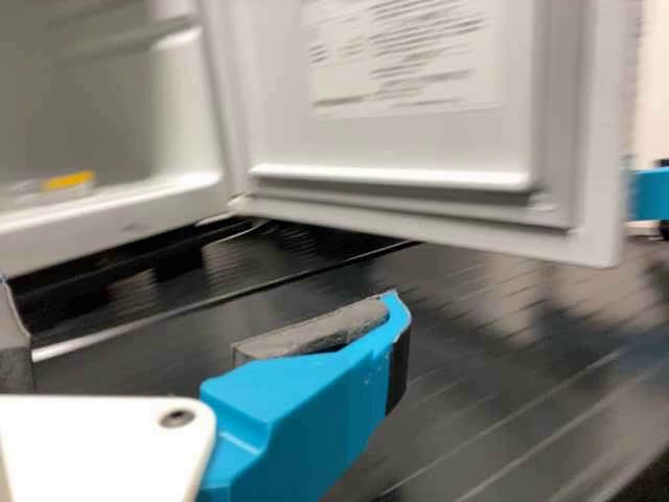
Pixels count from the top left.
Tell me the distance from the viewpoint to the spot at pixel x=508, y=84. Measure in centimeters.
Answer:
About 24.6 cm.
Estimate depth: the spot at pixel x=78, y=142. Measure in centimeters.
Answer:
About 59.7 cm.
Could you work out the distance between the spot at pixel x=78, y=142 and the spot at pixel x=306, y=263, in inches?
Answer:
About 14.9 in.
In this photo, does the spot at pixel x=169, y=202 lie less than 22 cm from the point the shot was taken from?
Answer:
No.
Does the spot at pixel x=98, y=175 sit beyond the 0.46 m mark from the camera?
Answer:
Yes.
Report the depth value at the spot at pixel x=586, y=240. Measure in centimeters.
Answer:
About 24.1 cm.
